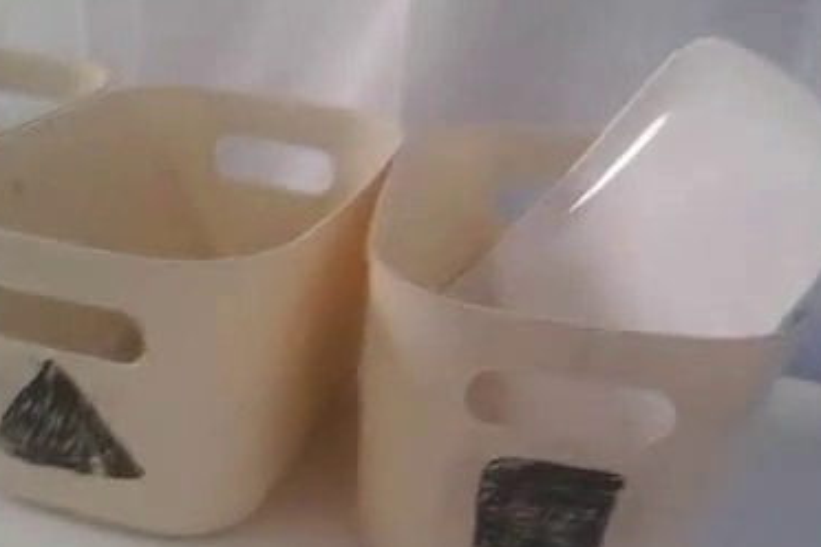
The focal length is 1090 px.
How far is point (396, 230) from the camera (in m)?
0.506
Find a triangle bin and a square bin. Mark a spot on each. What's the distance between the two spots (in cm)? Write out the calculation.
Triangle bin: at (259, 318), depth ~ 46.9 cm
Square bin: at (435, 462), depth ~ 46.1 cm
Gap across the image ~ 9.7 cm
Depth gap = 46.9 - 46.1 = 0.8 cm
Total distance = sqrt(gap across the image**2 + depth gap**2) = sqrt(9.7**2 + 0.8**2) = 9.7 cm
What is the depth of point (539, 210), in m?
0.611
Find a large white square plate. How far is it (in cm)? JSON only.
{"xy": [696, 197], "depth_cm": 52.5}
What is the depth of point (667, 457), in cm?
43.5
